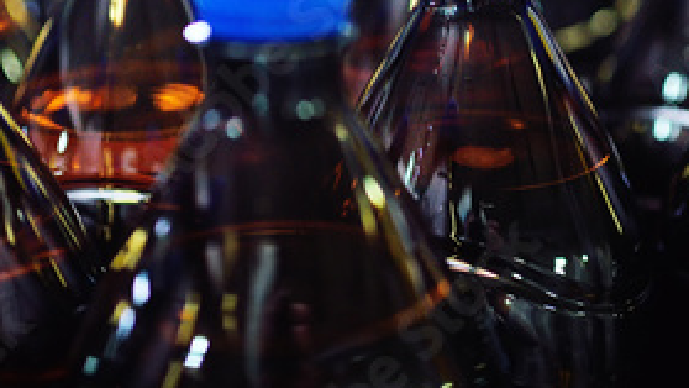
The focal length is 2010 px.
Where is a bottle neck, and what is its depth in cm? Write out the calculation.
Location: (275, 77)
Edge pixels: (208, 77), (339, 77)
Apparent size = 339 - 208 = 131 px
Real size ≈ 2.5 cm
Distance = focal length × real size / apparent size = 2010 × 2.5 / 131 = 38.4 cm
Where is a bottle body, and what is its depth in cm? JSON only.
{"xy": [519, 194], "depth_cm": 46.3}
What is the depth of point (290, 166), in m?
0.393
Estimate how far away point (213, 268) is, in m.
0.390
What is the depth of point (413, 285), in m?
0.402
